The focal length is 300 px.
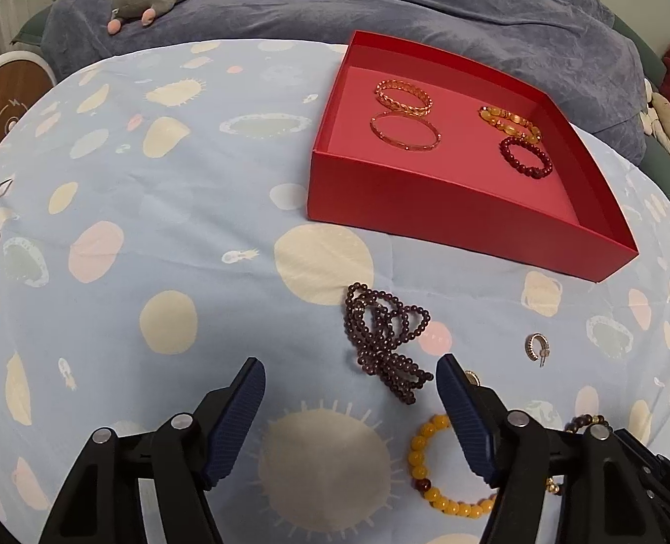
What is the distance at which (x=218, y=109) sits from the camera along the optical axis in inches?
8.92

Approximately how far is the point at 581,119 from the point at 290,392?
1112 millimetres

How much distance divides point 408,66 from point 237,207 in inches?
10.18

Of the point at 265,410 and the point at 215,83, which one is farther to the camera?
the point at 215,83

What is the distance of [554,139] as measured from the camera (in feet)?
0.811

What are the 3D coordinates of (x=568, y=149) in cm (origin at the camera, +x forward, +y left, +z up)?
(22.6, -24.0, 13.0)

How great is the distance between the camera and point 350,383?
13.5 centimetres

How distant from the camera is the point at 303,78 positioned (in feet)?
0.871

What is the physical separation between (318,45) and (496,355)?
40.6 centimetres

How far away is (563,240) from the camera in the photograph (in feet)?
0.492

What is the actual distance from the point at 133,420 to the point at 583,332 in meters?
0.284

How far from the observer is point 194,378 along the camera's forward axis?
127 mm

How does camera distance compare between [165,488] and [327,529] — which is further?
[327,529]

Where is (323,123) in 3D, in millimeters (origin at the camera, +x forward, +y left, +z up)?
(146, 6, 78)

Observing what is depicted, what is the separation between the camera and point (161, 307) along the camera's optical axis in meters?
0.141

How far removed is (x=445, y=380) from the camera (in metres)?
0.102

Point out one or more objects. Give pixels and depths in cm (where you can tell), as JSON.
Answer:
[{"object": "red box", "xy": [427, 215], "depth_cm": 15.6}, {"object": "purple bead strand", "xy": [388, 340]}, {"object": "dark red bead bracelet", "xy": [526, 156]}, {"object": "yellow bead bracelet", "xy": [434, 471]}, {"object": "amber bracelet", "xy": [508, 119]}]

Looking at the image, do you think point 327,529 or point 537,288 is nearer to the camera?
point 327,529
